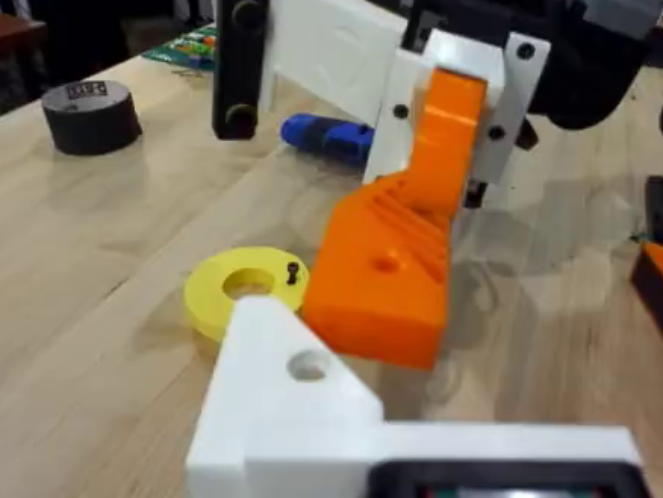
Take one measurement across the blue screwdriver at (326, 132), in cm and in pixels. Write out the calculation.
Physical size ≈ 4.3 cm
Edge pixels: (320, 156), (331, 116)
Size in the image = √((331 − 320)² + (156 − 116)²) = 41 px
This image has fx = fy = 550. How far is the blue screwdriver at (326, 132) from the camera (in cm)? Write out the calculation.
Distance = focal length × physical size ÷ size in the image = 550 × 4.3 ÷ 41 = 57.7 cm
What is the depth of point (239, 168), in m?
0.556
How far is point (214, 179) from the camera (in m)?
0.538
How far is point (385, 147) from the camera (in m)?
0.265
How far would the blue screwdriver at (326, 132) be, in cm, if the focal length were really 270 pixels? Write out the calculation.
Distance = focal length × physical size ÷ size in the image = 270 × 4.3 ÷ 41 = 28.3 cm
